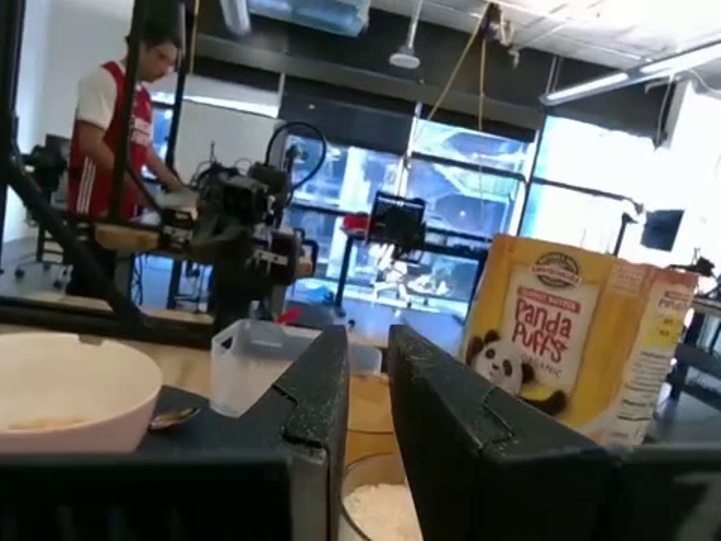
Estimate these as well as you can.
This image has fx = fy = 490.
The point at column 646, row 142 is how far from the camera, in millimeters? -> 4530 millimeters
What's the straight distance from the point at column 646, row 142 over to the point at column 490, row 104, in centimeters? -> 141.6 centimeters
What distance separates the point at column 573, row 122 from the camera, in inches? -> 181.5 inches
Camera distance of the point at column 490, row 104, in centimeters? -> 462.3 centimeters
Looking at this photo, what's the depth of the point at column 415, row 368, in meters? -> 0.085 meters
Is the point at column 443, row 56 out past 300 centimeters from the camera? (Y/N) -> Y
